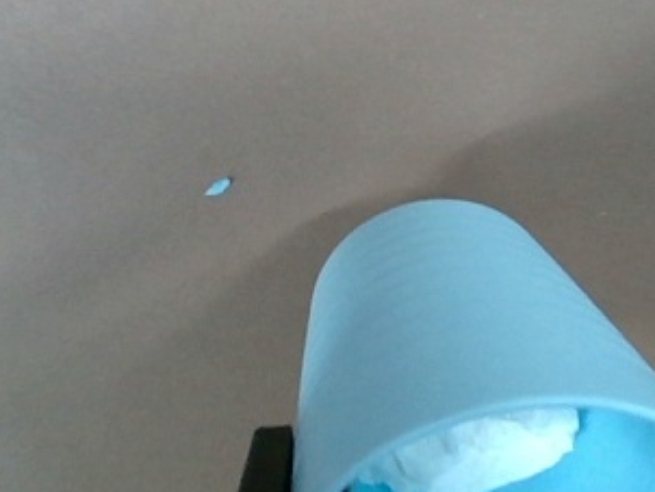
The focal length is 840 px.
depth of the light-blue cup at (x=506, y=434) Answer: 17.7 centimetres
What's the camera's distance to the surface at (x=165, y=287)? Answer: 23.6 centimetres
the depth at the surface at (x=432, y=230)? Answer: 17.6 centimetres
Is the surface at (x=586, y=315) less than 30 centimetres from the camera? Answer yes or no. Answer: yes
